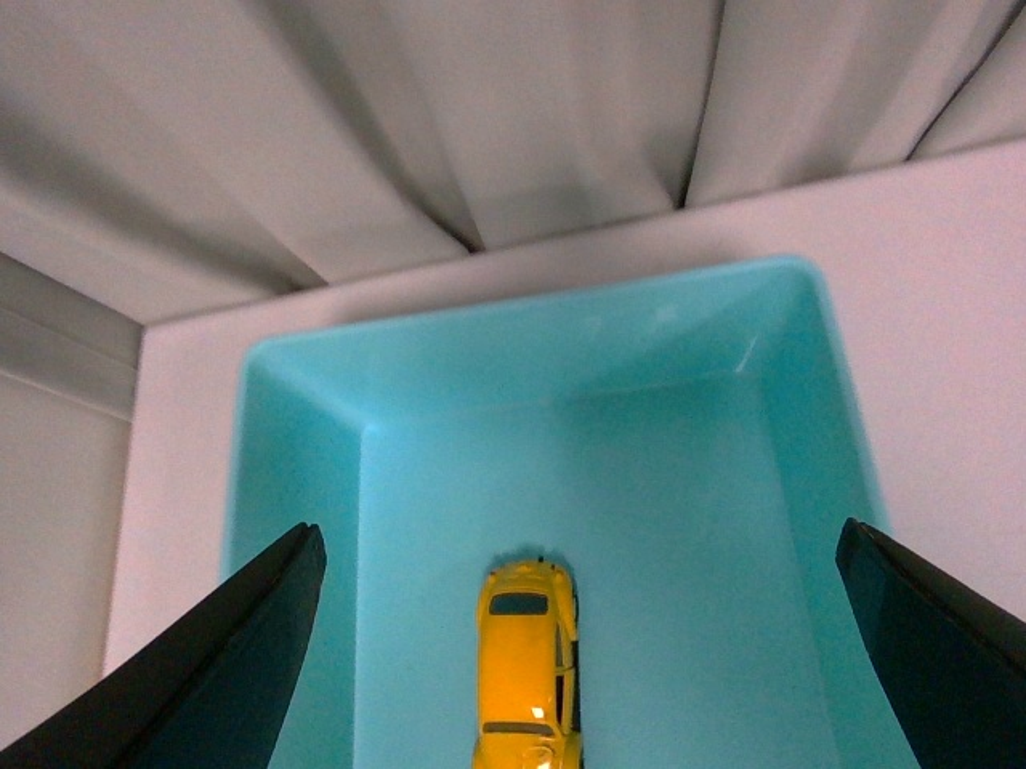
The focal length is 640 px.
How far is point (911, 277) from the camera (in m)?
0.338
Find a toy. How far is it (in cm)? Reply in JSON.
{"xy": [528, 662], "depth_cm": 27.3}
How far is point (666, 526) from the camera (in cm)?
32.1
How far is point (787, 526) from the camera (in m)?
0.308
